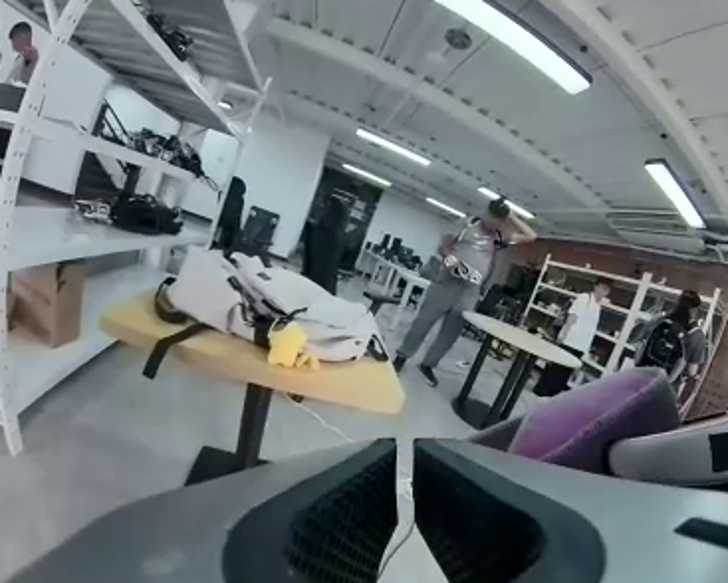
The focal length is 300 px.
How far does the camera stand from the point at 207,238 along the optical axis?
2.340m

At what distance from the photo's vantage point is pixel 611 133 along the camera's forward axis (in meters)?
2.177

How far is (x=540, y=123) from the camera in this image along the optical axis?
271.1cm

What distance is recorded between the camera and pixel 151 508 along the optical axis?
61 millimetres

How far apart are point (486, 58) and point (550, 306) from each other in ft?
12.983

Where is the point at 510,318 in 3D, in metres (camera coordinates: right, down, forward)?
(2.623, 0.484, 4.986)

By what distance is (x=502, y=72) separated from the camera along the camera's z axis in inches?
87.81

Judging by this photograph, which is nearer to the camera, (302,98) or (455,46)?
(455,46)

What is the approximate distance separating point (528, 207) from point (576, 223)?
90.9 cm

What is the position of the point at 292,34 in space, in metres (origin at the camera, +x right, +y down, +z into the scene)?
(-0.813, -2.685, 2.590)

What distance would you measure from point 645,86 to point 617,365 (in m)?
3.301

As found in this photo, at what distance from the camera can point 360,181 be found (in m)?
5.864

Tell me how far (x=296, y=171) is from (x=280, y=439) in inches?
216.60

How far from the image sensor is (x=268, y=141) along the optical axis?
5.551 meters

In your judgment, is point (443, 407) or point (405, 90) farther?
point (405, 90)

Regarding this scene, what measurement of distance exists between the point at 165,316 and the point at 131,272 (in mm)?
2138

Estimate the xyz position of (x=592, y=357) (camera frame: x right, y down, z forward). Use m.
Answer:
(3.232, 0.962, 3.529)

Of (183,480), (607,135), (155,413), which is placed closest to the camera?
(183,480)

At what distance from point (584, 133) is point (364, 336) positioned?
3.383m

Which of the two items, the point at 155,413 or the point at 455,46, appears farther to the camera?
the point at 455,46

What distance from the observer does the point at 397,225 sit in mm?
5882

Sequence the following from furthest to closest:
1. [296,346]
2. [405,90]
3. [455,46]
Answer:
1. [405,90]
2. [455,46]
3. [296,346]

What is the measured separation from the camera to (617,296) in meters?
3.510
